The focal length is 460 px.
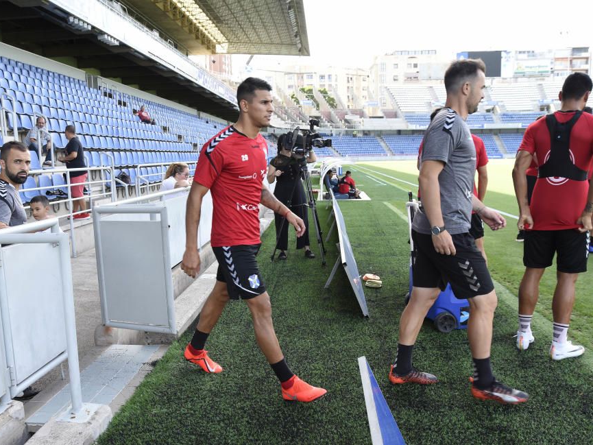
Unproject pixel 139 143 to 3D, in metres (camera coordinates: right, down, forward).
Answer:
(-5.20, -2.61, 15.30)

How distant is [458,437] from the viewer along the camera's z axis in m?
2.28

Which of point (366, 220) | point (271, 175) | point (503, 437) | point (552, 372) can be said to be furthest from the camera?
point (366, 220)

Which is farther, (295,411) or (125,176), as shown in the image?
(125,176)

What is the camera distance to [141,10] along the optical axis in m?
25.0

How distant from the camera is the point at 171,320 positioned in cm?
324

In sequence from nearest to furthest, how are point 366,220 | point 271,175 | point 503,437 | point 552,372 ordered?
point 503,437
point 552,372
point 271,175
point 366,220

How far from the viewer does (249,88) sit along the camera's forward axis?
8.79 feet

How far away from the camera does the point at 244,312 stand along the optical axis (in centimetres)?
415

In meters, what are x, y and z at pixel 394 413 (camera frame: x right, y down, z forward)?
(0.53, 1.03, 2.51)

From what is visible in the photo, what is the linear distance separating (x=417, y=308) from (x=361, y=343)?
0.79 meters

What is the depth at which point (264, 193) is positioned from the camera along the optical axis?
3083mm

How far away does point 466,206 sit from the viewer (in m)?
2.63

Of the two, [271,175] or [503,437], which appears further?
[271,175]

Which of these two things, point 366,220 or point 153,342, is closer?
point 153,342

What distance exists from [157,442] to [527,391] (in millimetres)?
2076

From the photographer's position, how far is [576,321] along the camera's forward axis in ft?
12.5

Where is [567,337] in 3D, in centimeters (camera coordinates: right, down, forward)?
(201, 85, 346)

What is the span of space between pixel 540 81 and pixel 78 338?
294 ft

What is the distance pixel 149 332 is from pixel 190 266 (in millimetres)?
1153

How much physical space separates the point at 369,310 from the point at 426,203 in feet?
6.10

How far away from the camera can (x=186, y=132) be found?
2445 centimetres

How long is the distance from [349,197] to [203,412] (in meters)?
11.4
